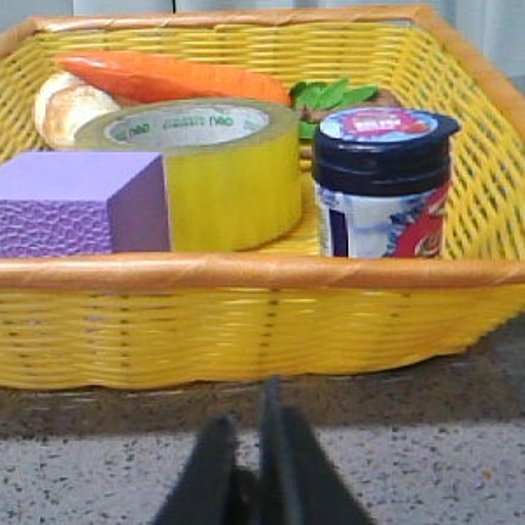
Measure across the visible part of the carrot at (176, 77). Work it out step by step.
True size ≈ 11.8 cm
Opposite edges: (77, 76), (273, 78)
Size in the image = √((273 − 77)² + (78 − 76)²) = 196 px
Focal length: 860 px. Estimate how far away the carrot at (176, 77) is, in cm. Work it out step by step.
Distance from the camera = focal length × true size ÷ size in the image = 860 × 11.8 ÷ 196 = 51.8 cm
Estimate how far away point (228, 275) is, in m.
0.246
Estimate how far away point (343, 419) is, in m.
0.286
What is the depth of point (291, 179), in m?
0.408
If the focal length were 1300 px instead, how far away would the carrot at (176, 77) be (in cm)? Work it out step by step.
Distance from the camera = focal length × true size ÷ size in the image = 1300 × 11.8 ÷ 196 = 78.3 cm
